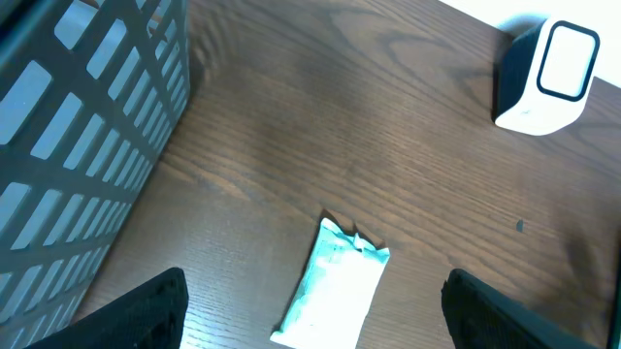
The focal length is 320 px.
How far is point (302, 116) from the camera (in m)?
0.366
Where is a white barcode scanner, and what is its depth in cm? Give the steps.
Location: (548, 61)
Edges: (530, 134), (559, 18)
Apparent size = sqrt((559 - 530)^2 + (134 - 18)^2) = 120 px
True size: about 14.2 cm
Depth = focal length * true size / apparent size = 320 * 14.2 / 120 = 37.9 cm
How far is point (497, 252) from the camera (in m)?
0.393
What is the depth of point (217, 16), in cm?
36.4
